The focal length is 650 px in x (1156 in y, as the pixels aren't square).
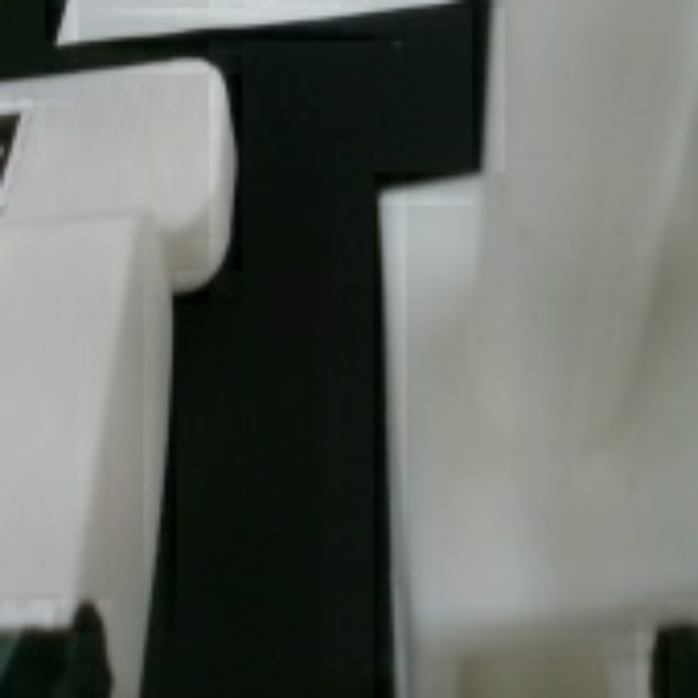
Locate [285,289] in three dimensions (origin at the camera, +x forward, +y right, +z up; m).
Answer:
(0.163, -0.016, 0.008)

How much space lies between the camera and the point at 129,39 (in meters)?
0.210

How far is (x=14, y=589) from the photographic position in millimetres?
105

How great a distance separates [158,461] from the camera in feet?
0.463

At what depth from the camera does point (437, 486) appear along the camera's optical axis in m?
0.059

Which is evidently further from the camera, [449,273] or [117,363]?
[117,363]

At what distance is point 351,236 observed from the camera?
0.168m

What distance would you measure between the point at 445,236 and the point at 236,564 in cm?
8.1

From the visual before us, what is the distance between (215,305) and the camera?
0.536ft

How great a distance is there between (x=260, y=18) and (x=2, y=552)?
13.1cm

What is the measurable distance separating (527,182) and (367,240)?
0.118 metres

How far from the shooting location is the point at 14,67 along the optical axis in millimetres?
209

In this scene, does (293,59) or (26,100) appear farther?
(293,59)

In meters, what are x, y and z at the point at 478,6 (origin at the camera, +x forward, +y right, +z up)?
(0.200, 0.040, 0.060)

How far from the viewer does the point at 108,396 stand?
119mm

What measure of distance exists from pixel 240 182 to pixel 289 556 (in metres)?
0.069

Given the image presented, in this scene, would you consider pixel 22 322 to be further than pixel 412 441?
Yes

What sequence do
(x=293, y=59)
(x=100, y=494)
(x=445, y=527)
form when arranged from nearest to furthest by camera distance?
(x=445, y=527) → (x=100, y=494) → (x=293, y=59)

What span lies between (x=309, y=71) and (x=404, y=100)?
0.098ft

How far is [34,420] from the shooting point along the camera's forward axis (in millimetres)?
117

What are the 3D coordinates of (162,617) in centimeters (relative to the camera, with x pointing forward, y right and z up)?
(13.3, -3.8, -3.1)

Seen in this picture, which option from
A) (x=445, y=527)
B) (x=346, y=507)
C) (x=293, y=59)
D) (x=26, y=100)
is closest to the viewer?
(x=445, y=527)

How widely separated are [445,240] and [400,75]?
0.127 m
